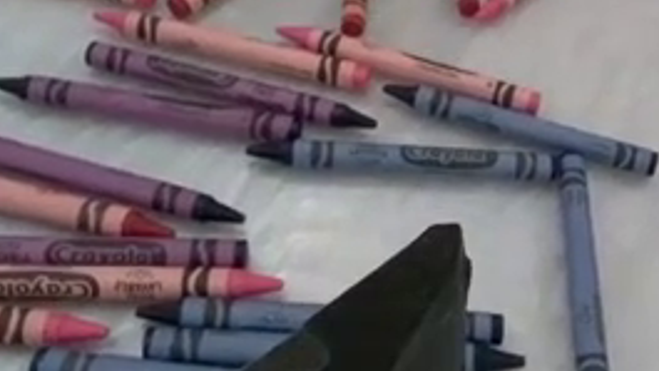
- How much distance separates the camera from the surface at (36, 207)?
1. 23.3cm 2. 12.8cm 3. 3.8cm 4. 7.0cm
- 1
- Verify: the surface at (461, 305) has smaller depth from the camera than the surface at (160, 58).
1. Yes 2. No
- 1
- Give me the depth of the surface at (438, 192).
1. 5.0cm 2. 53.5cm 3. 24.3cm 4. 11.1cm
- 3
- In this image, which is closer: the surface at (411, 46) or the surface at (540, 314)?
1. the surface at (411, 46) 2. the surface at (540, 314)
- 2
